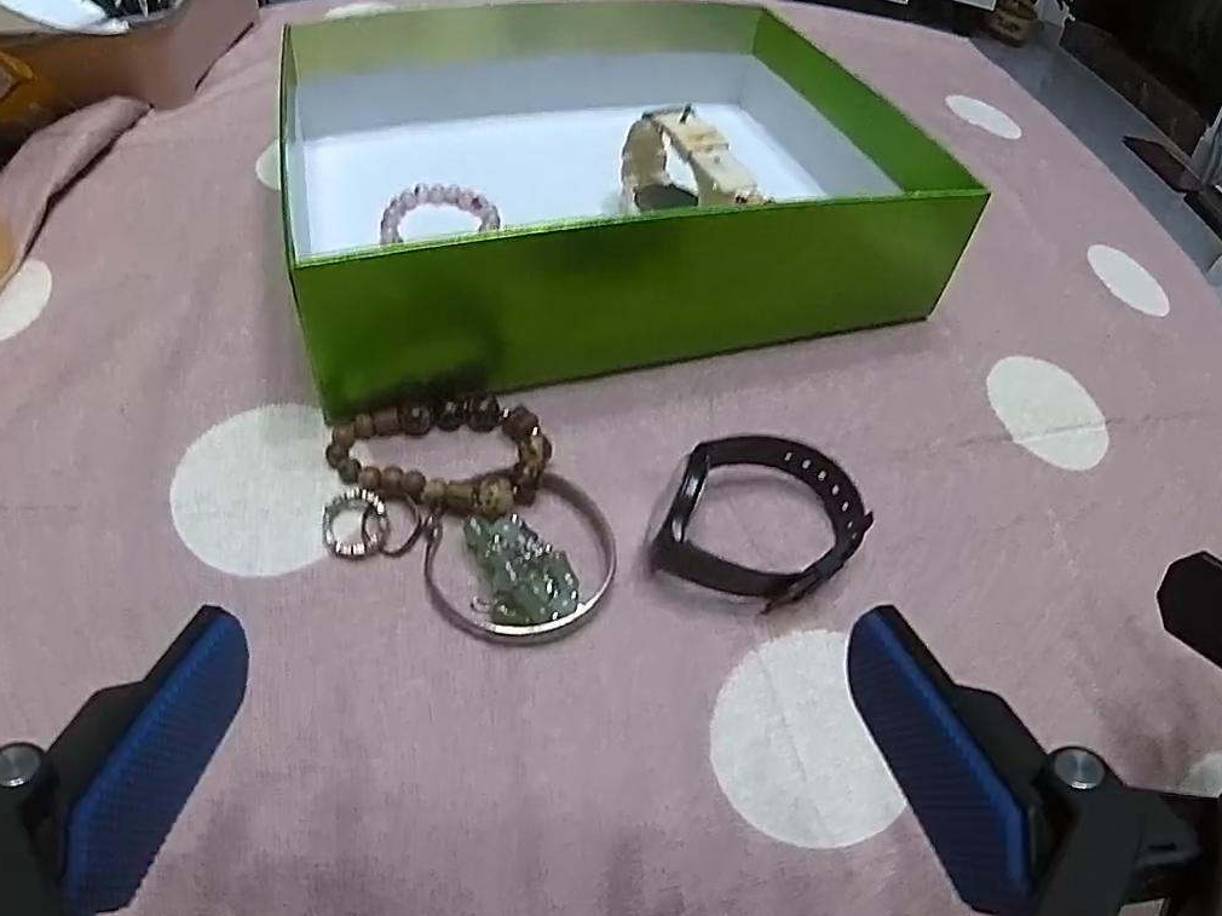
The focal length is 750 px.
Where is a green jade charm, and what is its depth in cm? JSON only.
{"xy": [528, 577], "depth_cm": 21.1}
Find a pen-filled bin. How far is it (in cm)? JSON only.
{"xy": [148, 32], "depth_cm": 36.3}
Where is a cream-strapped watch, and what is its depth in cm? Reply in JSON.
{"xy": [693, 149], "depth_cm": 28.7}
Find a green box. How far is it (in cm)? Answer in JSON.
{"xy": [643, 292], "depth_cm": 24.9}
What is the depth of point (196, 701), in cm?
8.9
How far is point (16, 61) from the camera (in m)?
0.326
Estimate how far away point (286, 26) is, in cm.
31.8
